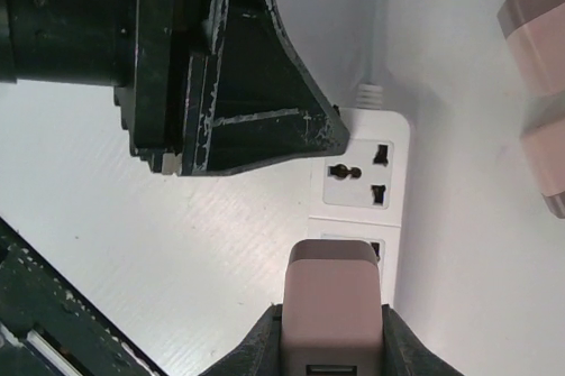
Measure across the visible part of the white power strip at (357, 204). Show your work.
Physical size ≈ 4.8 cm
Opposite edges: (311, 200), (403, 209)
Apparent size = √((403 - 311)² + (209 - 200)²) = 92 px
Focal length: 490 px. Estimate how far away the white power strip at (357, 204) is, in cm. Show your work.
Depth = focal length · physical size / apparent size = 490 · 4.8 / 92 = 25.6 cm
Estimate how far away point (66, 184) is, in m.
0.313
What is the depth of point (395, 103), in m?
0.258
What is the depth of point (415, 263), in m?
0.280
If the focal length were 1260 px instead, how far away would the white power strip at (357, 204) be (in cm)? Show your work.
Depth = focal length · physical size / apparent size = 1260 · 4.8 / 92 = 65.7 cm
